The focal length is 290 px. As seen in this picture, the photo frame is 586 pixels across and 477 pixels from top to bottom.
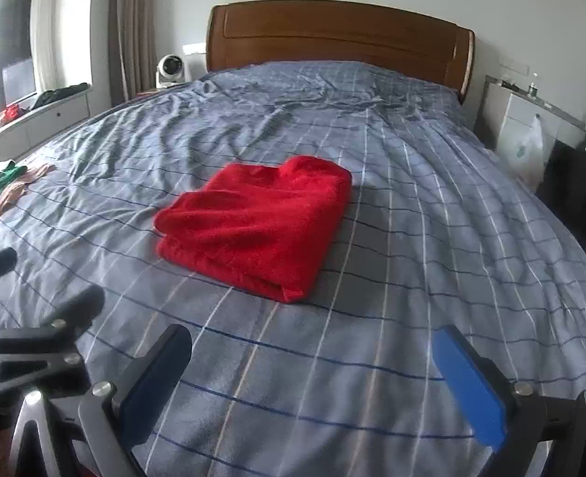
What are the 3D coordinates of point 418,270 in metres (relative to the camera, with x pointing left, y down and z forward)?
(-0.144, 0.036, 0.306)

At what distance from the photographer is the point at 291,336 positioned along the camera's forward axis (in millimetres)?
232

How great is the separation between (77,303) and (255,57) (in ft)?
6.472

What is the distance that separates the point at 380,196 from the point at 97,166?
0.577 metres

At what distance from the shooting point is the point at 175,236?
10.92 inches

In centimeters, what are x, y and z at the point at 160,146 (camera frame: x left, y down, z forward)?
(29.5, -20.3, 56.3)

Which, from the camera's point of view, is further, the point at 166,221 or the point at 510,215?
the point at 510,215

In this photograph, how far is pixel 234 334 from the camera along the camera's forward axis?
0.231 m

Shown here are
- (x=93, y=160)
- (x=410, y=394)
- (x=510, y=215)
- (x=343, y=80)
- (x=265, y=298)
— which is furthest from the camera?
(x=343, y=80)

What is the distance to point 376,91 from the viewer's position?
3.954 ft

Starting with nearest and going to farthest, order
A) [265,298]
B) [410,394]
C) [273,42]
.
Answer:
[410,394] < [265,298] < [273,42]

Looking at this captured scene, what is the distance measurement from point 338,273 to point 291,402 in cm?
14.5

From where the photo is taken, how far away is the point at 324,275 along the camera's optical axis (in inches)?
11.41

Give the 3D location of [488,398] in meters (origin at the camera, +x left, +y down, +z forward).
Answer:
(-0.059, 0.050, 0.062)

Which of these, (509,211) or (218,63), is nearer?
(509,211)

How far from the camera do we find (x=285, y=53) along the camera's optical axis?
157.1 cm

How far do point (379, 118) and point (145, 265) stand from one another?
83.4cm

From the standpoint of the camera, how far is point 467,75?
4.371ft

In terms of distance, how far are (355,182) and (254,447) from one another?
1.332ft

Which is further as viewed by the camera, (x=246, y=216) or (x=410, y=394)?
(x=246, y=216)

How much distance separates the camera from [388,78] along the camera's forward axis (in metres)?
1.292

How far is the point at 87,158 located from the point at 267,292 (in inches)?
23.48

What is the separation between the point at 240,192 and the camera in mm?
356
